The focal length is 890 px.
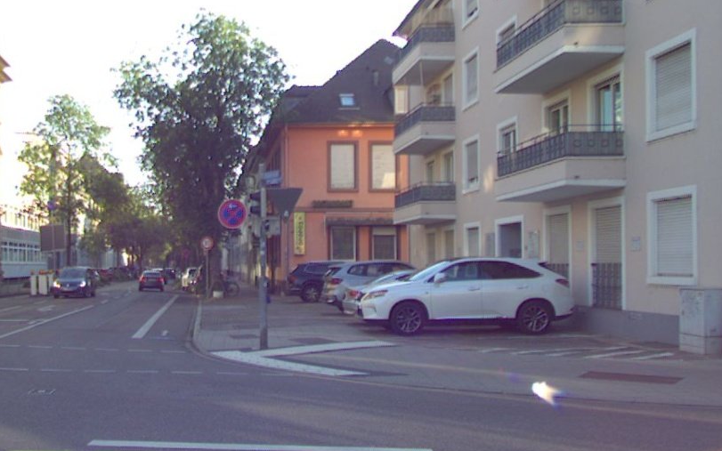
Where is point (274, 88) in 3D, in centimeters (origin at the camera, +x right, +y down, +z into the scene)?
(-389, -591, 3964)

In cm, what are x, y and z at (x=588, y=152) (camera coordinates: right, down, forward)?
(443, -142, 1938)

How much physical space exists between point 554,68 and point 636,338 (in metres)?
6.09

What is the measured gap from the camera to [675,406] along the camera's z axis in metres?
11.0

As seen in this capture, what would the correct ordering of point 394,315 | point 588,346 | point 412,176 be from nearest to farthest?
point 588,346, point 394,315, point 412,176

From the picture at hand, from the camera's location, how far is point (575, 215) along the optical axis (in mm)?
21951

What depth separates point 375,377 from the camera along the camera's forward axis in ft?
44.5

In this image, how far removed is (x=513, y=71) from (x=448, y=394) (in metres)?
12.5

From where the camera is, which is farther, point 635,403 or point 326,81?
point 326,81

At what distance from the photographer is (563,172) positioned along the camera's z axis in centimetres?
1946

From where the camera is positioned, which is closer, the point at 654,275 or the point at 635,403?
the point at 635,403

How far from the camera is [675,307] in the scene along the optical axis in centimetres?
1762

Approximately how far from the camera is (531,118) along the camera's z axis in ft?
81.1

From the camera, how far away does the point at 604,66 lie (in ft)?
67.4

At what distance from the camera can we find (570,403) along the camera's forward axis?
11.0m

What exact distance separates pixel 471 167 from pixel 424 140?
2666mm

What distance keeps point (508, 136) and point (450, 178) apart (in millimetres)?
6196

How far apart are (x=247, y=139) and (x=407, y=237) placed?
891 centimetres

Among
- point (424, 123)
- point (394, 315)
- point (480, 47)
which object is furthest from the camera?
point (424, 123)

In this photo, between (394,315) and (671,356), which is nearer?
(671,356)

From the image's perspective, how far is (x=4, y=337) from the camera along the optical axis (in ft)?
63.5

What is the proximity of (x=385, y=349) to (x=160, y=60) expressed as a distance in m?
27.7

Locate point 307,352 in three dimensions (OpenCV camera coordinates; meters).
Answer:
(-1.02, 2.32, 16.79)
